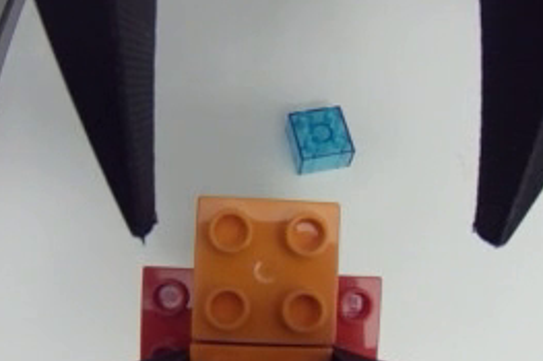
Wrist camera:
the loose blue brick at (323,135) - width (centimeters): 3.4
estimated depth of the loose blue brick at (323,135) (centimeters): 25.6
